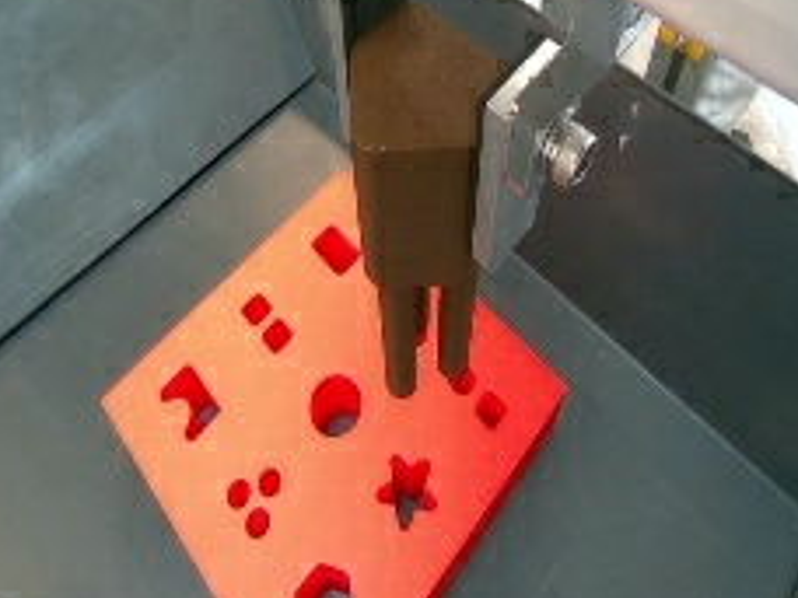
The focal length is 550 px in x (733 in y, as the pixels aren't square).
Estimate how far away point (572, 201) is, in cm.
42.6
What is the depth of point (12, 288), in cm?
45.4
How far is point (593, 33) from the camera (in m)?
0.10
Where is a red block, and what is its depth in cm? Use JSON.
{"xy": [264, 428], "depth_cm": 36.4}
